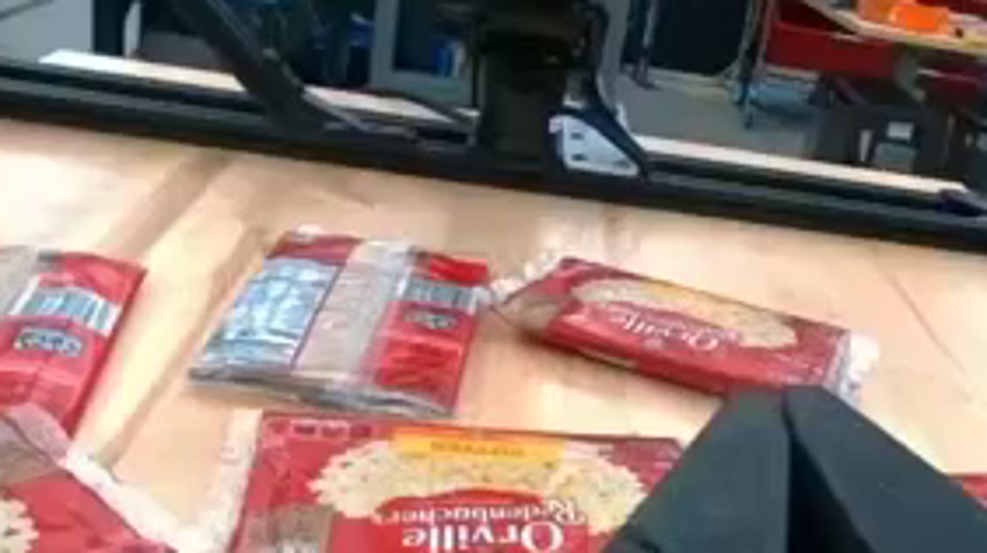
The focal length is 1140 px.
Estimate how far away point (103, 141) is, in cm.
69.6
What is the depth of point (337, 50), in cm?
272.2
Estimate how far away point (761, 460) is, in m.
0.09
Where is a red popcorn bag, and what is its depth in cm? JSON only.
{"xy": [348, 330], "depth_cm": 50.2}
